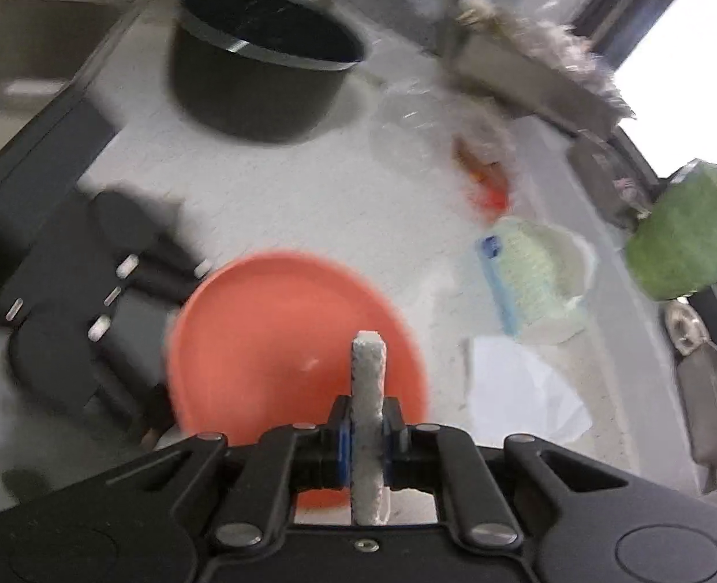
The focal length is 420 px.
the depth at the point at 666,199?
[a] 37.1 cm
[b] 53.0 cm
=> a
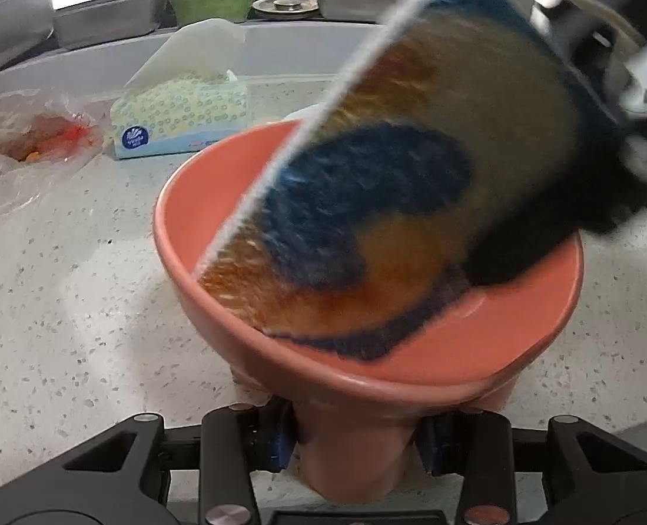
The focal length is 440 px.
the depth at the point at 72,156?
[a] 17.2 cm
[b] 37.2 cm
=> b
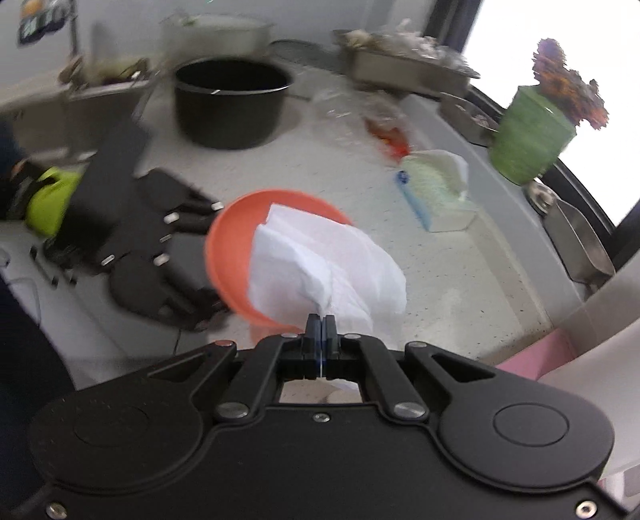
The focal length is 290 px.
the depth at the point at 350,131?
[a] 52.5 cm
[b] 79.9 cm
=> a
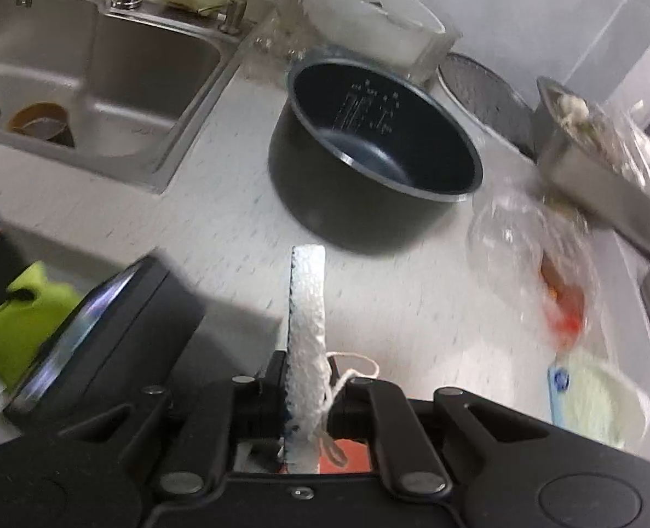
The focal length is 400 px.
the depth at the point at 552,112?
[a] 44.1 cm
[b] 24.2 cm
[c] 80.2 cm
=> a
